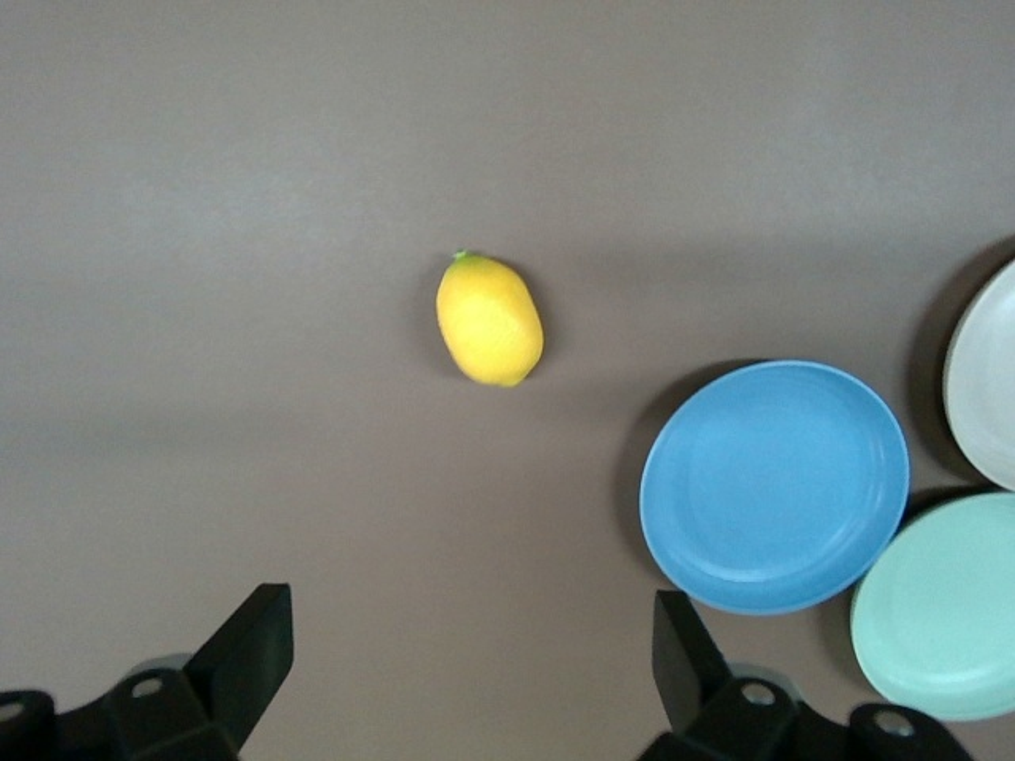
If the blue plate at [777, 474] were set centered on the lemon, would some of the lemon still show around it when seen from above?
A. no B. yes
A. no

Which item needs a wide doorway for the arm to carry it through, the blue plate at [777, 474] or the lemon?
A. the blue plate B. the lemon
A. the blue plate

